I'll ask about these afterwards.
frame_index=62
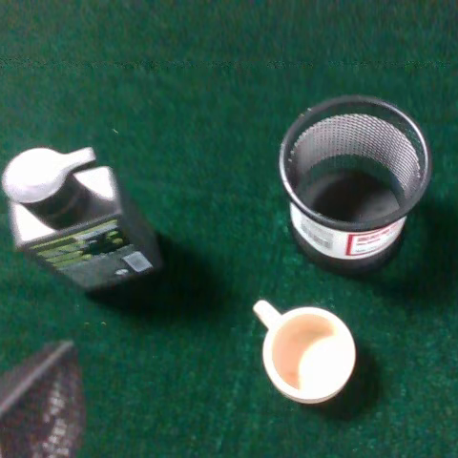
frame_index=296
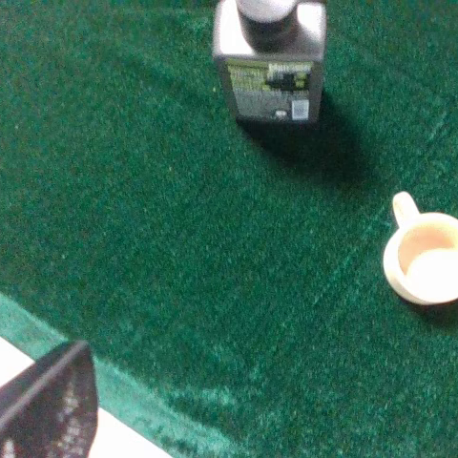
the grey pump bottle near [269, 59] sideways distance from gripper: 2 cm left
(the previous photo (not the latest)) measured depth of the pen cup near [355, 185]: 43 cm
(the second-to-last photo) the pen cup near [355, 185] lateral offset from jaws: 5 cm right
